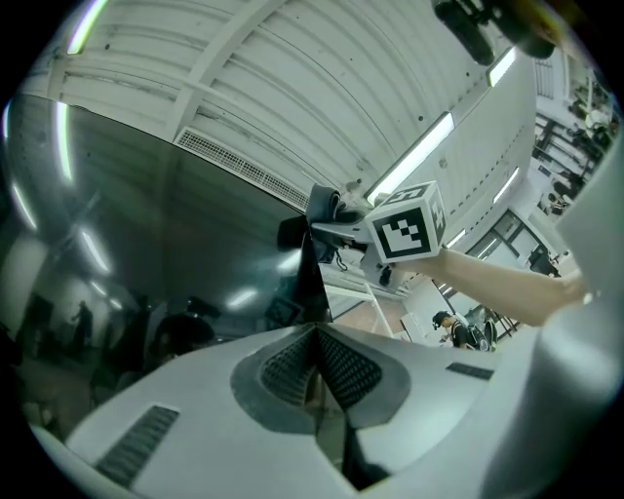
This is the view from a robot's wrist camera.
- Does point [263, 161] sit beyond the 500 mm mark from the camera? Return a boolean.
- True
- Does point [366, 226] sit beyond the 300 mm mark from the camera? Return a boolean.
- False
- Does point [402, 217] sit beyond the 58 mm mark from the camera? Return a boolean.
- True
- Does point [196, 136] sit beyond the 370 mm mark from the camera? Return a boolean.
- True
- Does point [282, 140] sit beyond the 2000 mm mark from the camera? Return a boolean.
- False
